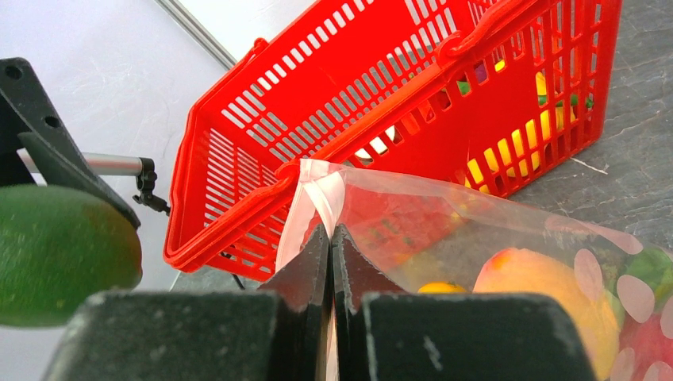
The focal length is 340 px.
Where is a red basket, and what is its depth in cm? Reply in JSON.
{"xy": [374, 65], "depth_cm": 52.2}
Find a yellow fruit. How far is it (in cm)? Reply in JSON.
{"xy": [520, 270], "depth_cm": 23.4}
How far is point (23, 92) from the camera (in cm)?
19.3
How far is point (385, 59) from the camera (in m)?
0.520
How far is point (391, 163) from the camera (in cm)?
29.2
